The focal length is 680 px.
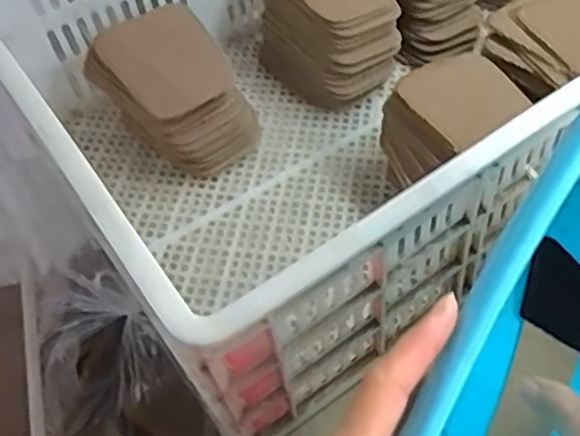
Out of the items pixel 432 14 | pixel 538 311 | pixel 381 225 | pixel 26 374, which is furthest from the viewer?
pixel 26 374

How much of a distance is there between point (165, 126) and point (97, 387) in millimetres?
407

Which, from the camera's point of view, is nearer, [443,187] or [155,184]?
[443,187]

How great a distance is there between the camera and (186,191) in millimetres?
642

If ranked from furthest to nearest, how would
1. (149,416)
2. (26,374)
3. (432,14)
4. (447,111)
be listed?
1. (26,374)
2. (149,416)
3. (432,14)
4. (447,111)

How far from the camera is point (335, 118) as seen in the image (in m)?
0.684

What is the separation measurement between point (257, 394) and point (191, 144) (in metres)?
0.251

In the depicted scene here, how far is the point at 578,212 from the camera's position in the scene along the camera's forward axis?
0.444m

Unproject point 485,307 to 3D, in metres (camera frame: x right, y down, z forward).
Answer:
(0.079, 0.036, 0.264)

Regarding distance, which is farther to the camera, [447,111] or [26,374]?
[26,374]

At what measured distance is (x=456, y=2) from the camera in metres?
0.697

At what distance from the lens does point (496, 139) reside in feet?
1.300

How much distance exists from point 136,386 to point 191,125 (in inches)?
16.74

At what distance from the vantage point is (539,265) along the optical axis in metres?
0.417

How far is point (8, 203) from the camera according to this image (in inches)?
62.58

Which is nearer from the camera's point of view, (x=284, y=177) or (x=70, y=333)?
(x=284, y=177)

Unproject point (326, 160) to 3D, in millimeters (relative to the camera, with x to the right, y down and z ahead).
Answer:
(38, -55, 654)

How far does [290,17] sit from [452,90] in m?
0.200

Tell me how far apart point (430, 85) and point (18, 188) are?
1242mm

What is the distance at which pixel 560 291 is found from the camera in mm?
416

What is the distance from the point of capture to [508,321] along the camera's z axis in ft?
1.374

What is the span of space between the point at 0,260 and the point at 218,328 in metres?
0.938

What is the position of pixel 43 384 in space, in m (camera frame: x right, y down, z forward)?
(-0.328, 0.226, 0.964)
